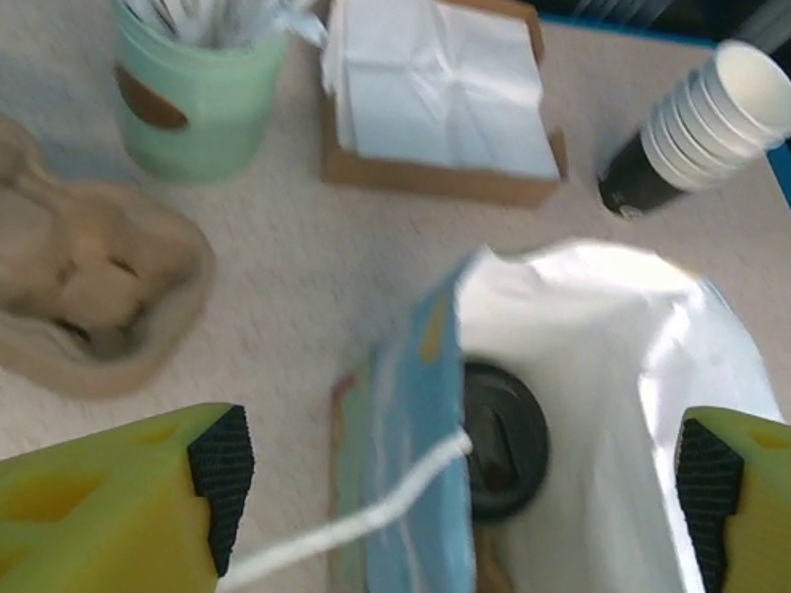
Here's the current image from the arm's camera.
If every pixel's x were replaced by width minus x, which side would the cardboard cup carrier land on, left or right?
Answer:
right
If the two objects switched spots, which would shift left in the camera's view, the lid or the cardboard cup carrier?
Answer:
the lid
